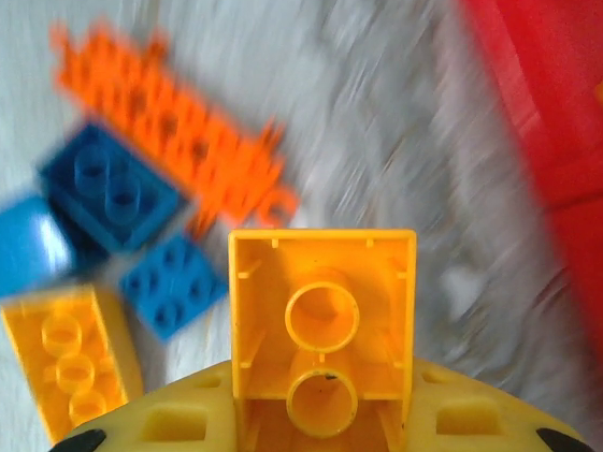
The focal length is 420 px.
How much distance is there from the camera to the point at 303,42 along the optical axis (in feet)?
0.635

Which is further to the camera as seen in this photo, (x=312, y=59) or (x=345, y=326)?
(x=312, y=59)

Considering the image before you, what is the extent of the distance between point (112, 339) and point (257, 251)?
0.334ft

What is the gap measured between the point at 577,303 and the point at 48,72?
26.2 centimetres

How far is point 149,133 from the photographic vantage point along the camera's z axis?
0.168 m

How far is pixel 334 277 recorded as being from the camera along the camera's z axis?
0.252 ft

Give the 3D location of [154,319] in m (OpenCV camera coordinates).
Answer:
(-0.055, 0.035, 0.159)

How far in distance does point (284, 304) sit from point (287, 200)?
0.319 ft

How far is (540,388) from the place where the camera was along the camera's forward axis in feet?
0.609

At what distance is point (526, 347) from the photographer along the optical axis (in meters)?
0.187

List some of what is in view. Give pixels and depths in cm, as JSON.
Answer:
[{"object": "yellow-orange lego", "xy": [324, 321], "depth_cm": 8.0}]

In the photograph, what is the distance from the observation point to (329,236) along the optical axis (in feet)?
0.242

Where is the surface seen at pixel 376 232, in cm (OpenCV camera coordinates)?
(1.3, 0.1, 7.3)

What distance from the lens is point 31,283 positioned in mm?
150

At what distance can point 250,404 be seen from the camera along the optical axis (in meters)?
0.075

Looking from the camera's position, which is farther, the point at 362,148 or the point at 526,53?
the point at 362,148

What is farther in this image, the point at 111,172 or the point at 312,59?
the point at 312,59

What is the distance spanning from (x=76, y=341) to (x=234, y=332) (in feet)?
0.353
